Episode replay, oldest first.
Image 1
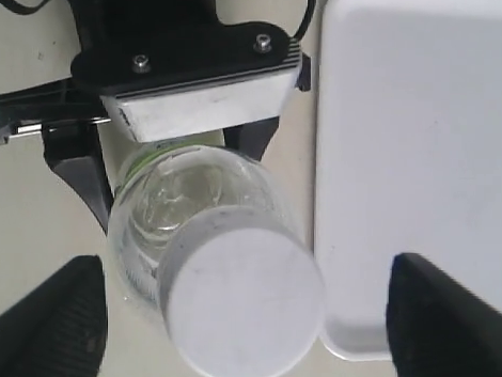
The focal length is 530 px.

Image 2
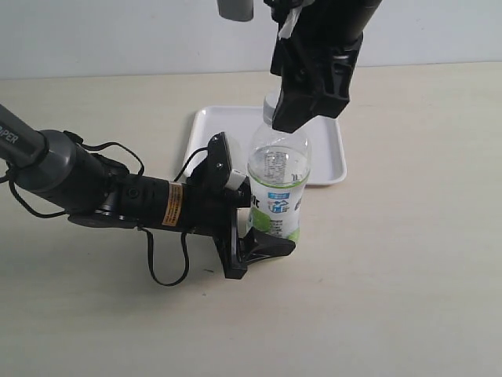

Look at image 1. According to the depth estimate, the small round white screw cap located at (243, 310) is 123 millimeters from the camera.
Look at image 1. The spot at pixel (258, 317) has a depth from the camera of 124 millimeters.
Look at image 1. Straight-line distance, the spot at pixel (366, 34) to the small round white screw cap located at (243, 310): 290 millimeters.
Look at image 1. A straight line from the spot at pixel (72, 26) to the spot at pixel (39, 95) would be 94 millimeters long.
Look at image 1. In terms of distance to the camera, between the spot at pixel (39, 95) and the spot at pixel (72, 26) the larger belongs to the spot at pixel (72, 26).
